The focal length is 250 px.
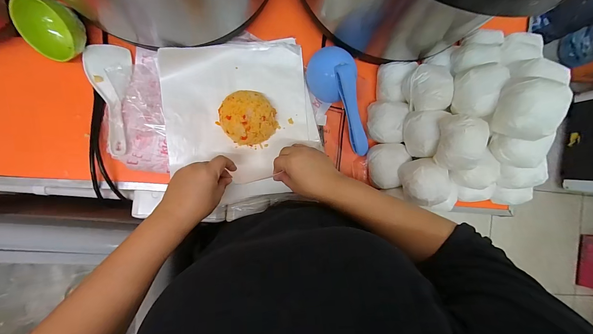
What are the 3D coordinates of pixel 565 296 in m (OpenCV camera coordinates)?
(1.598, 0.765, 1.487)

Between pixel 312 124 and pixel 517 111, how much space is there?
30.9cm

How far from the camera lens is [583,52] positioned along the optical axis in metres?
1.27

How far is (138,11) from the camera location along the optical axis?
1.198ft

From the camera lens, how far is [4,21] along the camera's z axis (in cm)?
37.2

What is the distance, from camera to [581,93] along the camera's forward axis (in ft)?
4.39

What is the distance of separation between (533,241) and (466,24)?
5.687 feet

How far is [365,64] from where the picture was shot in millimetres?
494

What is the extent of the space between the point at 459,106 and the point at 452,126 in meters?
0.06

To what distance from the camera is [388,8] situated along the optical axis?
38.2 centimetres

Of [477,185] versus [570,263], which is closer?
[477,185]

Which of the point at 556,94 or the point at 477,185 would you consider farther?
the point at 477,185

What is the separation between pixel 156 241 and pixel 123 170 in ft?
0.68

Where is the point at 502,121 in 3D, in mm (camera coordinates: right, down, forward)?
(313, -69, 380)

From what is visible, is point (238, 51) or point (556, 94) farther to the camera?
point (238, 51)

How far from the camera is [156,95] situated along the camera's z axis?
433 millimetres

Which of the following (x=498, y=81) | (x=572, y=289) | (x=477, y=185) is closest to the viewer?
(x=498, y=81)

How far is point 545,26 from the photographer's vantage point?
118.7 cm

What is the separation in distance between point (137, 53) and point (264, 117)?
9.61 inches

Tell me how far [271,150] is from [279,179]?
0.07 meters

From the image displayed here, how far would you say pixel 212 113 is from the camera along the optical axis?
0.46 meters

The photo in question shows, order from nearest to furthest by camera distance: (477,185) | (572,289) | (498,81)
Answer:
(498,81)
(477,185)
(572,289)

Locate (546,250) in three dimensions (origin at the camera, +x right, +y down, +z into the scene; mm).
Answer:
(1492, 495, 1497)
